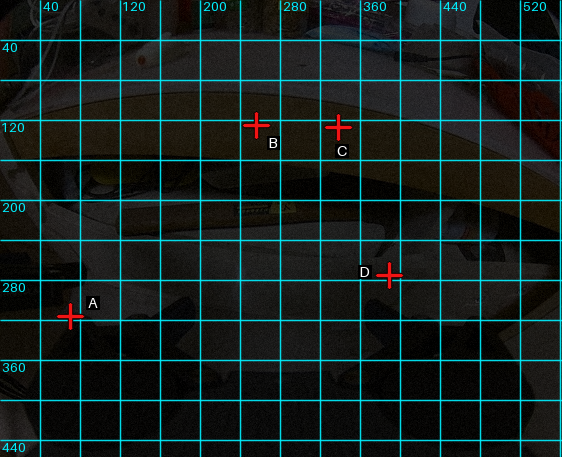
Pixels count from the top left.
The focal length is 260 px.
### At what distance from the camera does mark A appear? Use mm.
377

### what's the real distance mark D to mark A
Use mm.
550

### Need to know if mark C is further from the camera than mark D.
Nope.

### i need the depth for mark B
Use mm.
145

